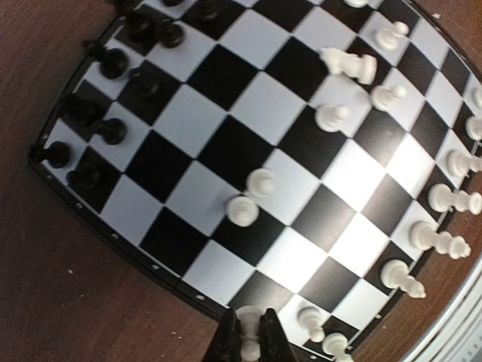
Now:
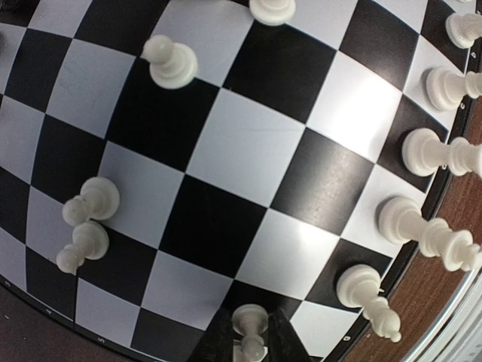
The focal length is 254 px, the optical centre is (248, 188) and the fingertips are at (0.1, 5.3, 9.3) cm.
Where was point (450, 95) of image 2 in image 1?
[461, 168]
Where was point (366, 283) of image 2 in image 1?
[401, 269]
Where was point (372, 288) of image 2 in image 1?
[405, 272]
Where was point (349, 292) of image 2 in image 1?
[390, 275]
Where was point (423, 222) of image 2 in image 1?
[437, 235]
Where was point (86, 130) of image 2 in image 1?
[260, 135]
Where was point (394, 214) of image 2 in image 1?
[420, 231]
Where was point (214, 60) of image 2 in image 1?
[349, 122]
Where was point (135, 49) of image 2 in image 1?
[307, 98]
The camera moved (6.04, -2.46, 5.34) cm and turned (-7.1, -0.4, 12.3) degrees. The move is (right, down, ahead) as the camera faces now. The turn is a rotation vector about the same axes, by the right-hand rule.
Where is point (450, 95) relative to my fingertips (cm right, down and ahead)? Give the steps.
In image 1: (461, 168)
Lens distortion: too large to triangulate
Depth by eye ≈ 7.4 cm
Right of the camera ≈ 8.1 cm
Down from the camera ≈ -3.7 cm
Offset = (right, down, depth) - fingertips = (8.1, -3.7, 7.4) - (0.1, 5.3, 9.3) = (8.0, -9.0, -1.9) cm
Is that point where the fingertips would close? no
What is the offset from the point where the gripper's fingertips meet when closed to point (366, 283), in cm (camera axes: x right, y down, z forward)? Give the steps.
In image 1: (401, 269)
Lens distortion: significant, but it mostly cancels in the depth
Corrected for the turn = (401, 269) rotated by (7.1, 0.4, -12.3) degrees = (410, 202)
Parallax in y = 202 - 283 = -81 px
Pixels from centre = 202 - 188 = 14 px
Depth = (focal length × move down - pixels from centre × move ahead) / parallax = (254 × (-2.46) - 14 × 5.34) / (-81) = (-624.84 - 74.76) / (-81) = -699.6 / (-81) = 8.6 cm
Right of the camera ≈ 4.6 cm
Down from the camera ≈ 3.7 cm
Offset = (right, down, depth) - fingertips = (4.6, 3.7, 8.6) - (0.1, 5.3, 9.3) = (4.5, -1.6, -0.7) cm
Is that point where the fingertips would close? maybe
